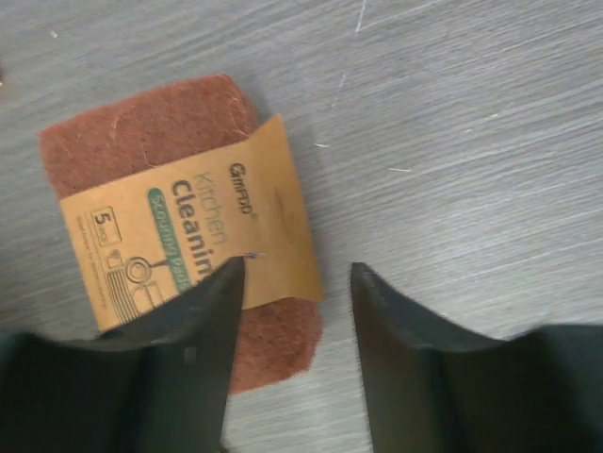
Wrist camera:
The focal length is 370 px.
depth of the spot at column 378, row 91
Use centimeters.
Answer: Approx. 21.4 centimeters.
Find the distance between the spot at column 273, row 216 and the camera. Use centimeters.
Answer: Approx. 16.8 centimeters.
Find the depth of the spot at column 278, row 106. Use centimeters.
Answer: Approx. 22.0 centimeters.
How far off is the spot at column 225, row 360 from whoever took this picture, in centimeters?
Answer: Approx. 13.3 centimeters.
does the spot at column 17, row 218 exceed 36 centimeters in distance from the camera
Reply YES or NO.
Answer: NO.
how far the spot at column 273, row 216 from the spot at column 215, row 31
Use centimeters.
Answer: Approx. 13.1 centimeters.
